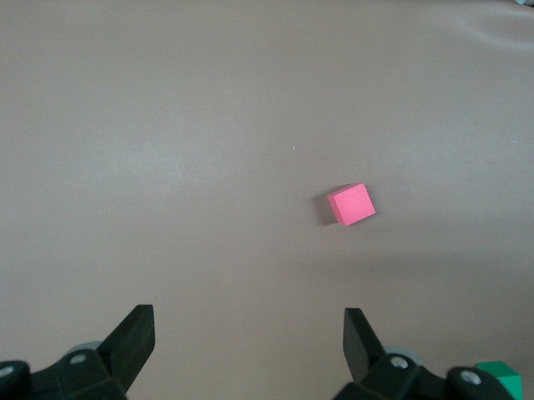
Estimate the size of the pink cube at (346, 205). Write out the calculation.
Real size ~ 6.6 cm
Endpoints: (334, 211), (369, 196)
Apparent size = sqrt((369 - 334)**2 + (211 - 196)**2) = 38 px
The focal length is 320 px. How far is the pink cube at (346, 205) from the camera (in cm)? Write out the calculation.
Distance from the camera = focal length * real size / apparent size = 320 * 6.6 / 38 = 55.6 cm
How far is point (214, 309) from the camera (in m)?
0.649
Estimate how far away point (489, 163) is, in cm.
63.3
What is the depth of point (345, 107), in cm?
62.8
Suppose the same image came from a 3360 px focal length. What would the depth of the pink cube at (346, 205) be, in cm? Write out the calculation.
Distance from the camera = focal length * real size / apparent size = 3360 * 6.6 / 38 = 583.6 cm
